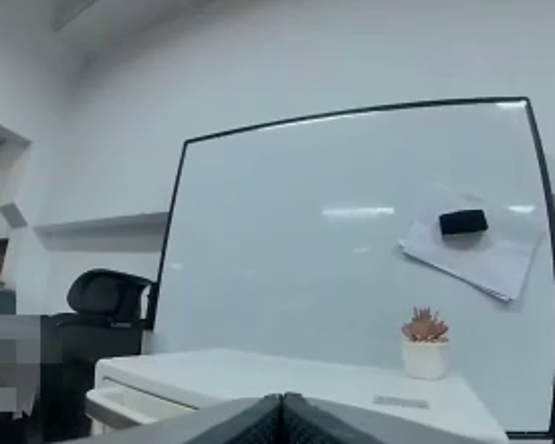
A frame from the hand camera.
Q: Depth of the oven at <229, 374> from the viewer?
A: Approx. 32.4 cm.
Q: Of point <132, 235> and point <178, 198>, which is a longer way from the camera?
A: Point <132, 235>.
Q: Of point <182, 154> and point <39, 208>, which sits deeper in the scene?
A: Point <39, 208>.
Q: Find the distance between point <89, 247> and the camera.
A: Approx. 170.7 cm.
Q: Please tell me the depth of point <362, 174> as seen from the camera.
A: Approx. 81.5 cm.
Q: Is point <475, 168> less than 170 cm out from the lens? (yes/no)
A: Yes.
